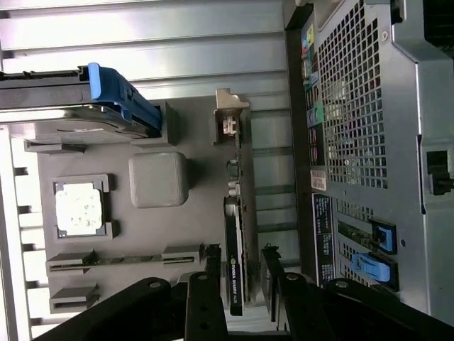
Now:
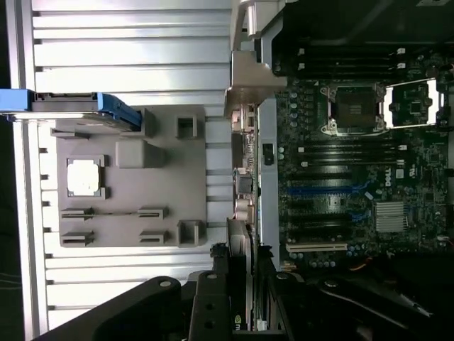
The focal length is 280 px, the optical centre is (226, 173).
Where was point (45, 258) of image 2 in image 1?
[31, 325]
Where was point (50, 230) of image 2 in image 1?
[36, 284]
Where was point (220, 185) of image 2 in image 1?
[274, 209]
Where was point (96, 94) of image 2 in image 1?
[86, 69]
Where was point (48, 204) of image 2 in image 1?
[32, 247]
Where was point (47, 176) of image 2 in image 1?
[28, 208]
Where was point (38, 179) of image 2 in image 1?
[15, 213]
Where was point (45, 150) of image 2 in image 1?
[24, 171]
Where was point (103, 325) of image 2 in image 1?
on the gripper
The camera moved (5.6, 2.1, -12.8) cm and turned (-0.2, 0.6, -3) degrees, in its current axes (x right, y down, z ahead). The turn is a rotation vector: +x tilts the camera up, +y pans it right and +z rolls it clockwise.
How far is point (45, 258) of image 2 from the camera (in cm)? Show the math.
In image 1: (31, 325)
Lens distortion: small
With the camera's turn undone = (31, 325) rotated by (0.2, -0.6, 3) degrees = (19, 314)
Shift in y = 314 - 258 = 56 px
Pixels from centre = 314 - 173 = 141 px
Depth = (focal length * move down - pixels from centre * move ahead) / shift = (280 * 2.1 - 141 * (-12.8)) / 56 = (588 - (-1804.8)) / 56 = 2392.8 / 56 = 42.7 cm
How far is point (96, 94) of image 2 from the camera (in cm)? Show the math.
In image 1: (86, 69)
Lens distortion: small
With the camera's turn undone = (86, 69) rotated by (0.2, -0.6, 3) degrees = (88, 60)
Shift in y = 60 - 94 = -34 px
Pixels from centre = 60 - 173 = -113 px
Depth = (focal length * move down - pixels from centre * move ahead) / shift = (280 * 2.1 - (-113) * (-12.8)) / (-34) = (588 - 1446.4) / (-34) = -858.4 / (-34) = 25.2 cm
